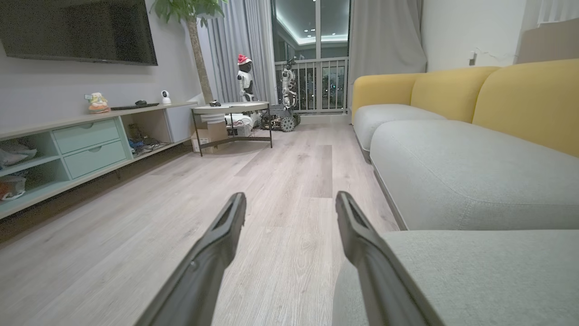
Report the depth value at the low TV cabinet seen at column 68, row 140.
Approx. 123 cm

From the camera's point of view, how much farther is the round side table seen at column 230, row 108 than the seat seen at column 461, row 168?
Approx. 146 cm

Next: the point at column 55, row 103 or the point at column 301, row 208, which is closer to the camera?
The point at column 301, row 208

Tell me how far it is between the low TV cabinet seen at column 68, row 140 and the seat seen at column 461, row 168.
Approx. 184 cm

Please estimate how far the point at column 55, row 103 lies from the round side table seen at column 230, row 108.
Approx. 121 cm

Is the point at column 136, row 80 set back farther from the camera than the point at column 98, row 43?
Yes

